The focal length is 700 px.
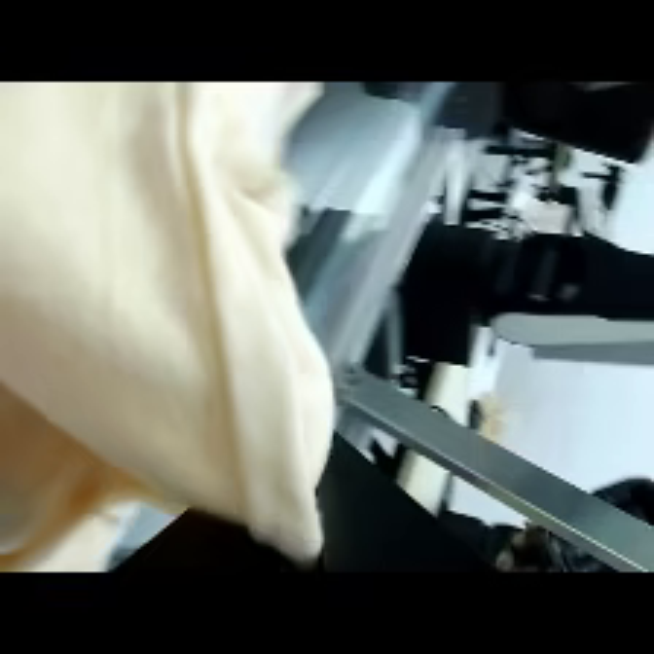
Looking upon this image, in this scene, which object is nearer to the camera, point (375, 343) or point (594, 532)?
point (594, 532)

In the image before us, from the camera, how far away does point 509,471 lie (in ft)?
1.641

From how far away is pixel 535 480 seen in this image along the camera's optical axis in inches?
19.56

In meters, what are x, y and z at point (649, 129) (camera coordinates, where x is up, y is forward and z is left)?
(0.431, 1.449, -0.712)

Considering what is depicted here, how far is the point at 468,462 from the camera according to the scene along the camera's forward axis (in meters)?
0.501

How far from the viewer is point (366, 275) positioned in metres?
0.610

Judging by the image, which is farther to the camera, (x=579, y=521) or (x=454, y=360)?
(x=454, y=360)

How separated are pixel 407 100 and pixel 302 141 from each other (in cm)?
23.4

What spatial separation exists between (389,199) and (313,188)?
18.8cm

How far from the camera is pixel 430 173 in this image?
719mm

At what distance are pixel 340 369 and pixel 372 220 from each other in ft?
0.446

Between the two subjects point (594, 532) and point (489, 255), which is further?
point (489, 255)

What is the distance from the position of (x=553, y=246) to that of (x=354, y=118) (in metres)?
0.249

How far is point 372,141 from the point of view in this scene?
55.3cm

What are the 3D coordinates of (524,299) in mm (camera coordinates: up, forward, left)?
(35, 629, -196)

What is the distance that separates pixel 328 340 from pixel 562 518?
21.0cm

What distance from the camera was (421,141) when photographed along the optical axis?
0.706m

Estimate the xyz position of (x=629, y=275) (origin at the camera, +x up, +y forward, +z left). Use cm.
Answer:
(5.4, 60.3, -27.9)

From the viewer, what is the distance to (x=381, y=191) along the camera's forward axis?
60.2 cm

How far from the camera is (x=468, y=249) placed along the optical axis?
2.134 feet

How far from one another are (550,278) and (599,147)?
1.045 m
